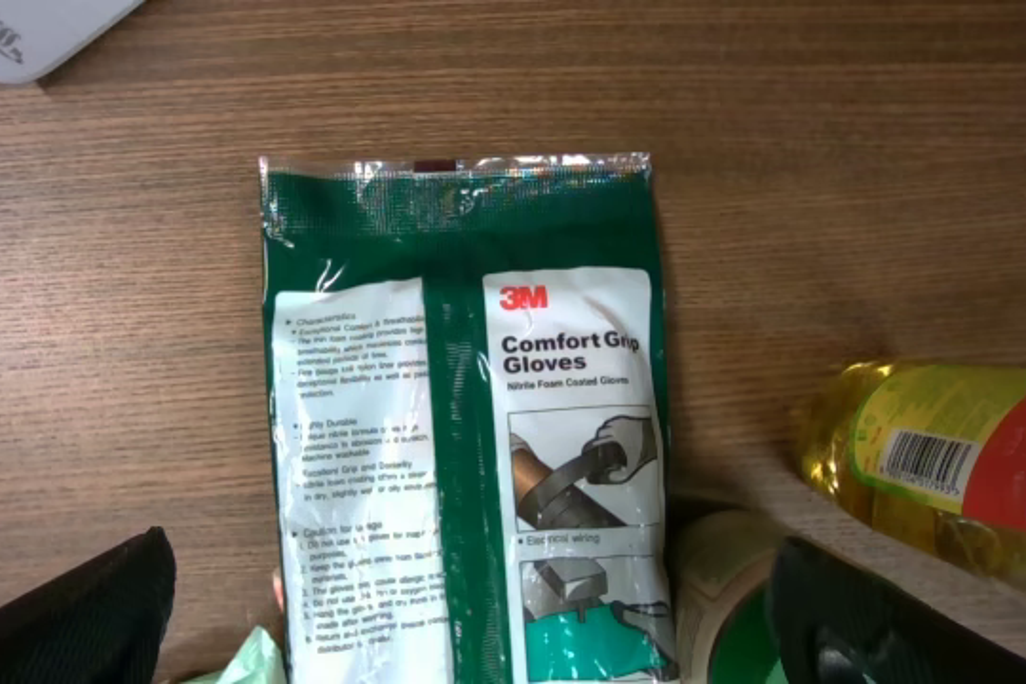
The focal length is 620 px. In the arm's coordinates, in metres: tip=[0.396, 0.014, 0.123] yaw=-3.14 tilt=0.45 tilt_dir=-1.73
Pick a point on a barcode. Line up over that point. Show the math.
Barcode: pixel (926, 458)
Spot straight below the gripper: (447, 453)
Error right in the picture ≈ 0.136 m
Error up in the picture ≈ 0.003 m
Picture right, in the arm's axes = (cos(yaw), sin(yaw)) = (cos(-3.14), sin(-3.14)) = (-1.000, -0.002)
Picture up, in the arm's axes = (-sin(yaw), cos(yaw)) = (0.002, -1.000)
Move = error right × picture right + error up × picture up = 0.136 × (-1.000, -0.002) + 0.003 × (0.002, -1.000) = (-0.136, -0.003) m
Target = tip + move = (0.396, 0.014) + (-0.136, -0.003) = (0.260, 0.011) m
Distance to move = √((-0.136)² + (-0.003)²) = 0.136 m
Lined up before moving (within 0.02 m)? 0.136 ≥ 0.02, so no
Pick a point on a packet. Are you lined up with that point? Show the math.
Packet: pixel (462, 304)
Spot straight below the gripper: (447, 453)
Error right in the picture ≈ 0.005 m
Error up in the picture ≈ 0.048 m
Picture right, in the arm's axes = (cos(yaw), sin(yaw)) = (cos(-3.14), sin(-3.14)) = (-1.000, -0.002)
Picture up, in the arm's axes = (-sin(yaw), cos(yaw)) = (0.002, -1.000)
Move = error right × picture right + error up × picture up = 0.005 × (-1.000, -0.002) + 0.048 × (0.002, -1.000) = (-0.005, -0.048) m
Target = tip + move = (0.396, 0.014) + (-0.005, -0.048) = (0.391, -0.034) m
Distance to move = √((-0.005)² + (-0.048)²) = 0.048 m
Lined up (within 0.02 m)? 0.048 ≥ 0.02, so no
